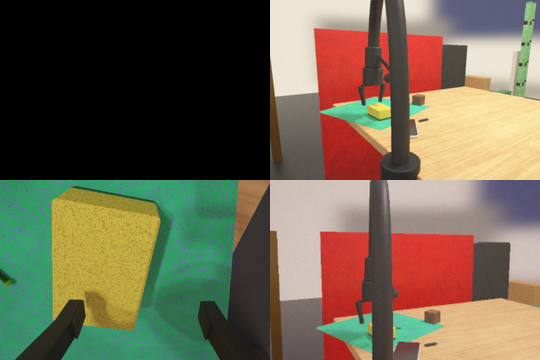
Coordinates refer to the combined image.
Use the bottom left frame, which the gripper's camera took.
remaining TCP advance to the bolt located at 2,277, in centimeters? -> 4.9
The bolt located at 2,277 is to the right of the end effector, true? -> no
